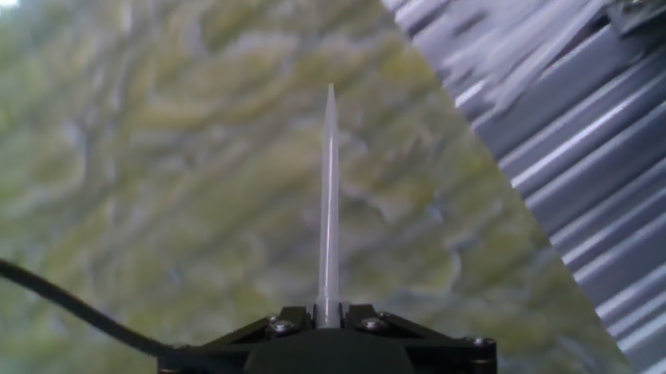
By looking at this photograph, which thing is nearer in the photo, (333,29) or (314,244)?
(333,29)

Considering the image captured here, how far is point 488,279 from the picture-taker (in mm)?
378

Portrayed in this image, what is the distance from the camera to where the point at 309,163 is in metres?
0.356

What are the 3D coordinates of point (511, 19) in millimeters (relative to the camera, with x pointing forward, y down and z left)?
(348, -120, -129)

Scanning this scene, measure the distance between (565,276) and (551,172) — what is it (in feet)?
0.283

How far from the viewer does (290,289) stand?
0.371 metres

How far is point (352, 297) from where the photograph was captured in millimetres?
375

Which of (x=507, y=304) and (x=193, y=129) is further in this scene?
(x=507, y=304)

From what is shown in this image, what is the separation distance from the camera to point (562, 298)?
0.384m

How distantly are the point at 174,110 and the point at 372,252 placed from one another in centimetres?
18.4

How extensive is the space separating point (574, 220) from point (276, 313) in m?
0.248

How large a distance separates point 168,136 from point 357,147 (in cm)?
14.1

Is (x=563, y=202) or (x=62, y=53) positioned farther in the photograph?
(x=563, y=202)

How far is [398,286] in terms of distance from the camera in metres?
0.375

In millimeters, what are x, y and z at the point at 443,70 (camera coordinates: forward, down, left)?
(351, -84, -80)

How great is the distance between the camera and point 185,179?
0.354 metres

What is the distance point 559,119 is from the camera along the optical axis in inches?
14.26

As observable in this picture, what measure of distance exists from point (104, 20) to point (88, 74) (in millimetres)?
40

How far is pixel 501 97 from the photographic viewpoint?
356 mm

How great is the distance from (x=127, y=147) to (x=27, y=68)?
3.44 inches

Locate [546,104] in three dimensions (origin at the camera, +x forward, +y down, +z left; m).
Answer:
(0.360, -0.060, -0.160)
